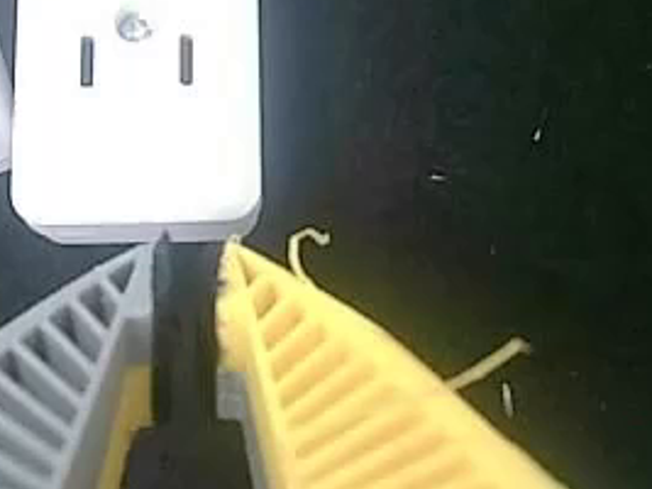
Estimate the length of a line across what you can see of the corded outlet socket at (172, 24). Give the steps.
True span ~ 3.0 cm
Edge pixels: (18, 24), (257, 24)
Span in pixels = 257 - 18 = 239 px
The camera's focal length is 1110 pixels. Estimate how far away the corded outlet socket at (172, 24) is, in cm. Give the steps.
Depth = focal length * true span / span in pixels = 1110 * 3.0 / 239 = 13.9 cm
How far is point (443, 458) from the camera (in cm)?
9.4
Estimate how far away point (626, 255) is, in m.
0.153
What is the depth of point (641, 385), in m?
0.149
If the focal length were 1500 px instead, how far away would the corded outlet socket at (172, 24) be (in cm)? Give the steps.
Depth = focal length * true span / span in pixels = 1500 * 3.0 / 239 = 18.8 cm
